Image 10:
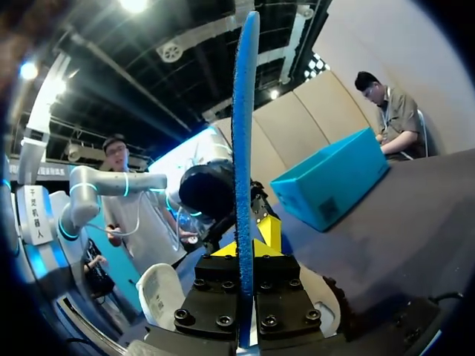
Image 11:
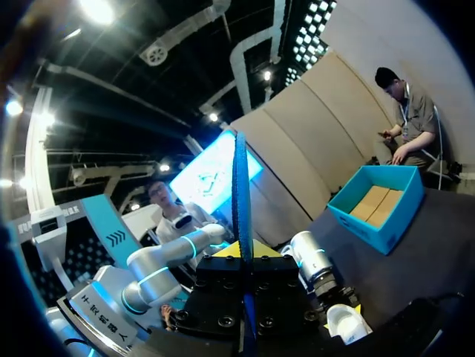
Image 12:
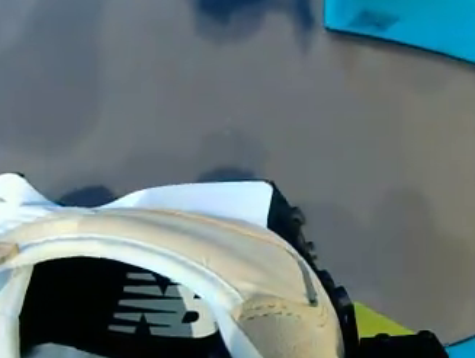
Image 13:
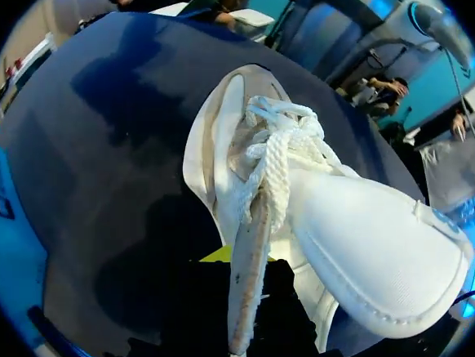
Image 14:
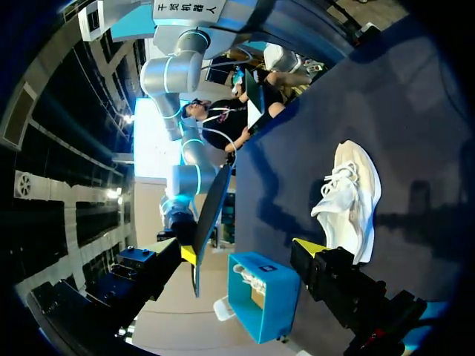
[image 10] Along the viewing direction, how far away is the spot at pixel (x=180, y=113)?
Roughly 4.83 meters from the viewpoint.
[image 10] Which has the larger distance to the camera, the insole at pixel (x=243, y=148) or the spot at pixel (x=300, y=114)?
The spot at pixel (x=300, y=114) is the farther one.
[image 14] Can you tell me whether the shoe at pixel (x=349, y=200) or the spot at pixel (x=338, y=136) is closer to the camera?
Looks like the shoe at pixel (x=349, y=200).
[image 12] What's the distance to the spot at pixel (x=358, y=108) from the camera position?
It's 0.30 meters away.
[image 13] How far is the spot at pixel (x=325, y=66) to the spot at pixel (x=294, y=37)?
Looks like 0.18 meters.
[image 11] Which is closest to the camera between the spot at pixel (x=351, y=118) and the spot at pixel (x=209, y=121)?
Closer: the spot at pixel (x=351, y=118)
